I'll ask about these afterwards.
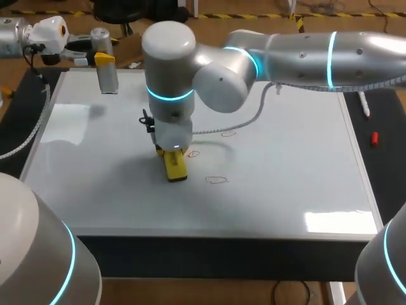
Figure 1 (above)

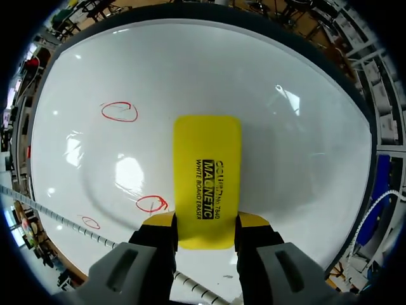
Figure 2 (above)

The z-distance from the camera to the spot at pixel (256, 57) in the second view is 0.116 m.
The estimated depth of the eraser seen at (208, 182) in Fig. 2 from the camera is 0.086 m.
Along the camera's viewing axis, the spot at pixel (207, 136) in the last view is 0.087 m out.
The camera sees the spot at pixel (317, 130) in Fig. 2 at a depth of 0.121 m.
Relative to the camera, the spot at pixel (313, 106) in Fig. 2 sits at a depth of 0.120 m.
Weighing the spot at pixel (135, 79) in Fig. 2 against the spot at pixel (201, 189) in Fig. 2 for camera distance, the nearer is the spot at pixel (201, 189) in Fig. 2.
